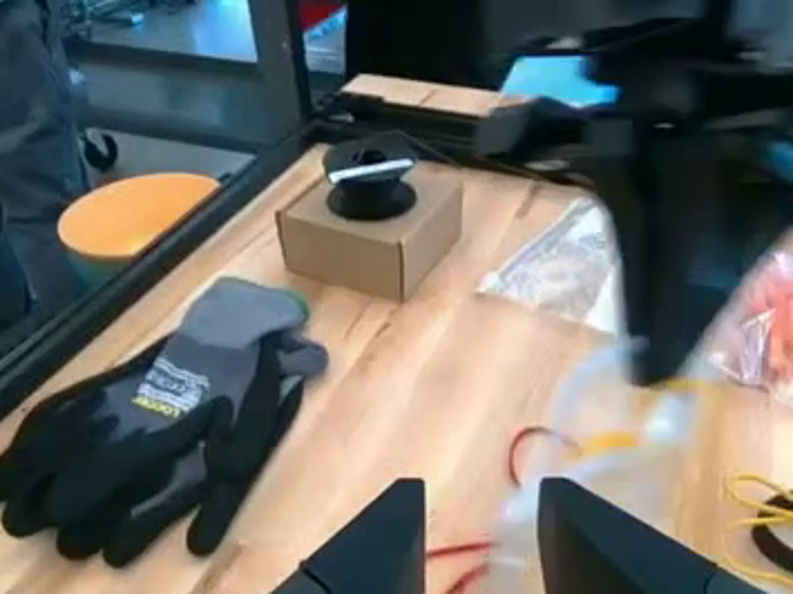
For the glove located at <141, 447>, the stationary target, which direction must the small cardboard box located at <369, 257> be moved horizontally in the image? left
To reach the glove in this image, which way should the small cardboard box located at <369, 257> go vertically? down
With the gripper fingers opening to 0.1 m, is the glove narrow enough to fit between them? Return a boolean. False
